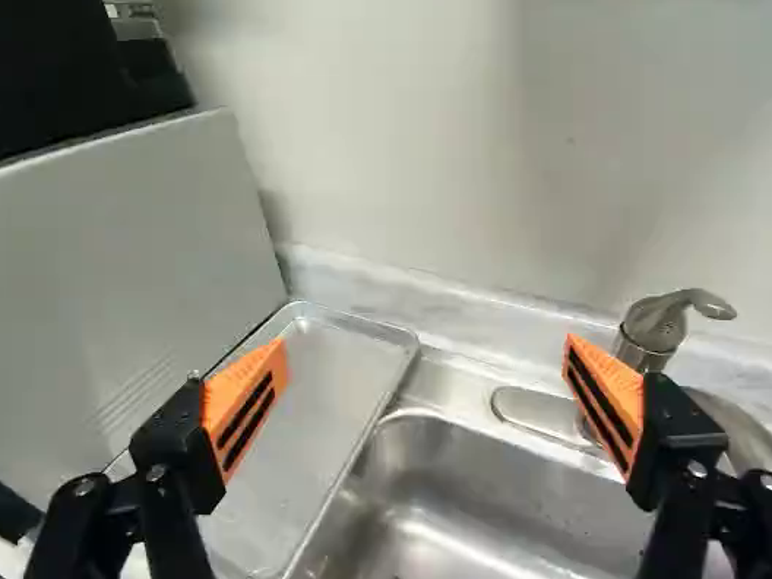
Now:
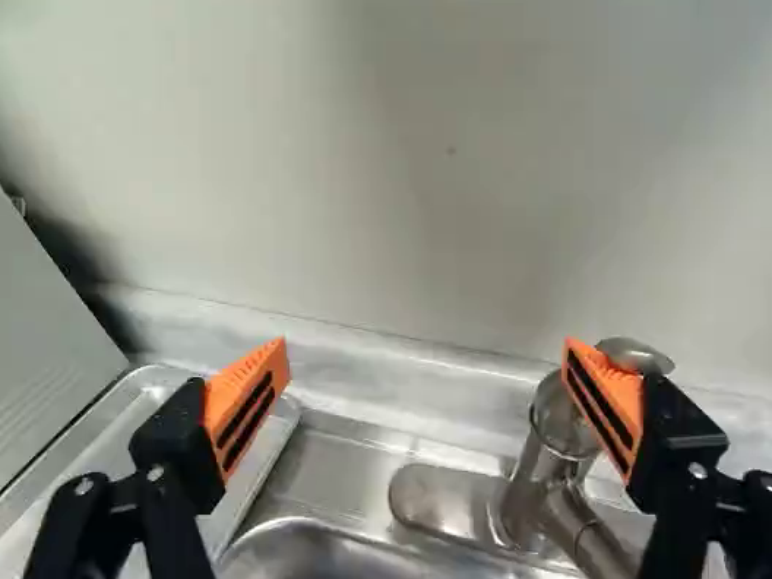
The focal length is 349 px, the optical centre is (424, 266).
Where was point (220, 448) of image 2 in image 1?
on the gripper
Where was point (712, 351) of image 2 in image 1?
[761, 309]
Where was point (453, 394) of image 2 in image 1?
[542, 336]
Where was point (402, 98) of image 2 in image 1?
[540, 108]
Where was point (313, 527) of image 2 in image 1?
[435, 418]
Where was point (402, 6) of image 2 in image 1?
[551, 50]
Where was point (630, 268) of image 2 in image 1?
[697, 236]
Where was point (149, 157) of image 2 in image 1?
[342, 144]
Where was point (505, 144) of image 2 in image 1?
[610, 141]
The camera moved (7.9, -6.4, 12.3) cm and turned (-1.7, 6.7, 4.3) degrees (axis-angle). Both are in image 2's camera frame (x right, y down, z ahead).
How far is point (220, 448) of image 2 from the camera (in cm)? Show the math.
Match in image 1: it moves with the camera, so can't triangulate
Depth by eye: about 12.2 cm
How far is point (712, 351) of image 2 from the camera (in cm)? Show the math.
Match in image 1: (761, 309)
Lens distortion: small
Without the rotation = (761, 309) rotated by (1.7, -6.7, -4.3) degrees = (691, 273)
Shift in y = 273 - 351 = -78 px
Pixels from centre = 273 - 266 = 7 px
Depth = (focal length * move down - pixels from centre * move ahead) / shift = (349 * (-6.4) - 7 * 12.3) / (-78) = (-2233.6 - 86.1) / (-78) = -2319.7 / (-78) = 29.7 cm
